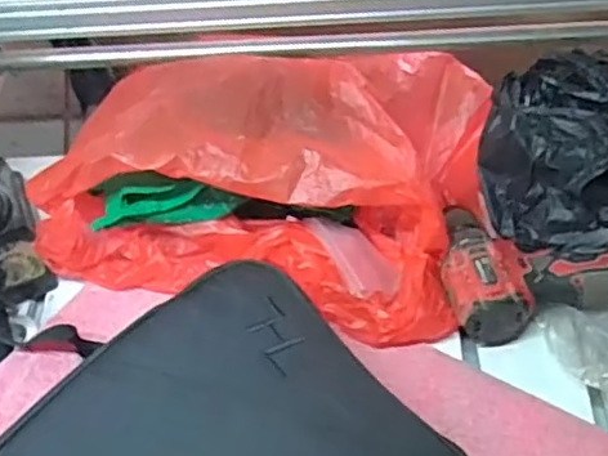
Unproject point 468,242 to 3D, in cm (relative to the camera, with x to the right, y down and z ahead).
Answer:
(14.9, 1.3, 65.1)

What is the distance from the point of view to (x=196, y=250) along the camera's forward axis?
0.691m

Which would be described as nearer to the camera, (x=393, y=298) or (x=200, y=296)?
(x=200, y=296)

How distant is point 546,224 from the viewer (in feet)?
2.136

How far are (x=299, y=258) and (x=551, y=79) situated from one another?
0.274m

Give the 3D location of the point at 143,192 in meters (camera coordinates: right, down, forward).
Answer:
(-0.141, -0.031, 0.639)

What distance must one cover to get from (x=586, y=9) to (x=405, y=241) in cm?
28.2

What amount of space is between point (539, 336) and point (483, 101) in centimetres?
23.8

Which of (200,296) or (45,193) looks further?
(45,193)

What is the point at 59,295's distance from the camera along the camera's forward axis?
0.724m

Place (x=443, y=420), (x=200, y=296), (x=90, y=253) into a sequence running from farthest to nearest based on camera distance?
(x=90, y=253) > (x=443, y=420) > (x=200, y=296)

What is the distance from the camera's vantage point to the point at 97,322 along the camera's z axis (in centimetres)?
68.3

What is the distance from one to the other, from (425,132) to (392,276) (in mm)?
175

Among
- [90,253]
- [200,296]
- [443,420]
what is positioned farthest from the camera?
[90,253]

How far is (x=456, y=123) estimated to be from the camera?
73.4cm

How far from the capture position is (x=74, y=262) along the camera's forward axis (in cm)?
67.0

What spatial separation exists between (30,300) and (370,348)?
1.108ft

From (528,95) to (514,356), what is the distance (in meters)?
0.232

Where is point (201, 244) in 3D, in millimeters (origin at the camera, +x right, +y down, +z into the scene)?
(-97, 15, 690)

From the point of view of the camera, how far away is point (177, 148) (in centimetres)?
59.1

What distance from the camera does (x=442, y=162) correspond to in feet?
2.470

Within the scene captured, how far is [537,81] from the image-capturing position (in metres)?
0.638
